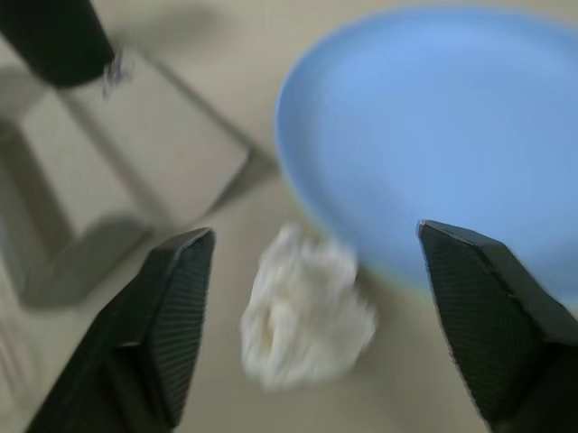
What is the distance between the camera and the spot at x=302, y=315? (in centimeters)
~12.2 cm
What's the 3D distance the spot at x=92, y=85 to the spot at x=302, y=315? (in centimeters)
~23.9 cm
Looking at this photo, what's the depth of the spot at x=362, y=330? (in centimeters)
~12.3 cm
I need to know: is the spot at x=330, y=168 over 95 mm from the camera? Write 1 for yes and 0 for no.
1
